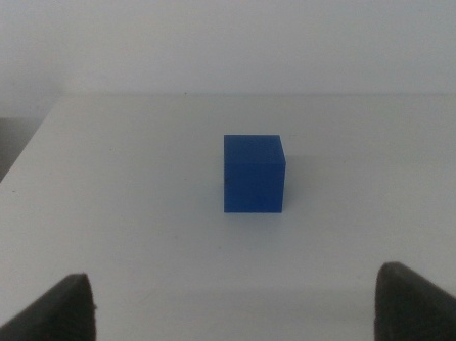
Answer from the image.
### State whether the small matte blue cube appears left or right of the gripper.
right

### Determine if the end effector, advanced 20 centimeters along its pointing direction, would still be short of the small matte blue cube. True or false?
True.

